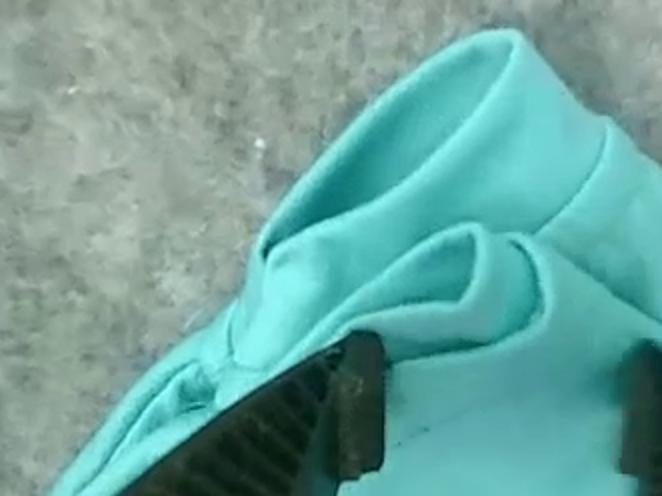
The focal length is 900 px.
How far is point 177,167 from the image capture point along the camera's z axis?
14.4cm

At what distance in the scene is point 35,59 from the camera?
139mm

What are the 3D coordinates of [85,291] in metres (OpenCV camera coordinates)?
(-0.040, 0.007, 0.154)

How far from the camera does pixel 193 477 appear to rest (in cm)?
10.3

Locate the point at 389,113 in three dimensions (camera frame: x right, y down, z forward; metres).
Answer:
(0.008, -0.019, 0.130)

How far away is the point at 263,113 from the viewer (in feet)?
0.46

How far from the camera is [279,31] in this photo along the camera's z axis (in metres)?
0.13

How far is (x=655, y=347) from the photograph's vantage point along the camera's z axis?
12.7 cm

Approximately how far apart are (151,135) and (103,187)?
0.01m

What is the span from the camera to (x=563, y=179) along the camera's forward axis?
12.4 centimetres

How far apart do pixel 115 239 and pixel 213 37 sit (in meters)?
0.04

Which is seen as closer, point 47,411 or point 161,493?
point 161,493

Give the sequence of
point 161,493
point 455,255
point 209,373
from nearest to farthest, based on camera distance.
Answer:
point 161,493 < point 455,255 < point 209,373

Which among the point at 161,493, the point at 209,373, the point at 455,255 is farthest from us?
the point at 209,373

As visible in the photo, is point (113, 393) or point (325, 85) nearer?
point (325, 85)

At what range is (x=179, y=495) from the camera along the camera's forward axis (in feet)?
0.33

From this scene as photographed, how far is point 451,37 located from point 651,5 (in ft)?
0.10

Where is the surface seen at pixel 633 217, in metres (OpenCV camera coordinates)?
(0.043, -0.004, 0.126)

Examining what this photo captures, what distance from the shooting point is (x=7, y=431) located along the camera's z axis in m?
0.17

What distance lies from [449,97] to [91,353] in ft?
0.25

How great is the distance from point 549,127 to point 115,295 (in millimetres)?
77

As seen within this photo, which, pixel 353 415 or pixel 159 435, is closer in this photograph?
pixel 353 415
